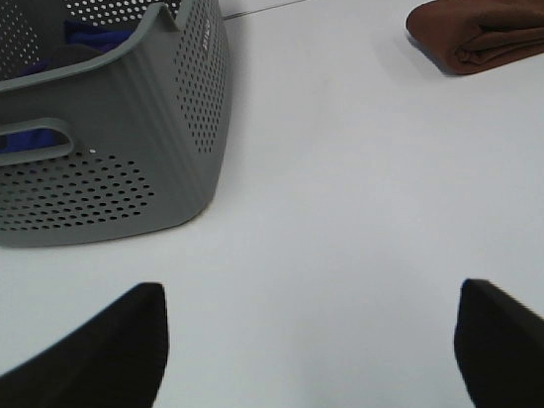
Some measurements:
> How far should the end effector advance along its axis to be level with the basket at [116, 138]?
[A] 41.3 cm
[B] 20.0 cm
B
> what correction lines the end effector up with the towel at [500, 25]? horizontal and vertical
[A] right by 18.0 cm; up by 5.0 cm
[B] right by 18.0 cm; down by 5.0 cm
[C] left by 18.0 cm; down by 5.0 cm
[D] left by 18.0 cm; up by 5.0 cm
A
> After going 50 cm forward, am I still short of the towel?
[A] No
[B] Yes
A
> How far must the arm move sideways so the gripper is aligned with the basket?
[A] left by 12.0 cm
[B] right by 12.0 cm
A
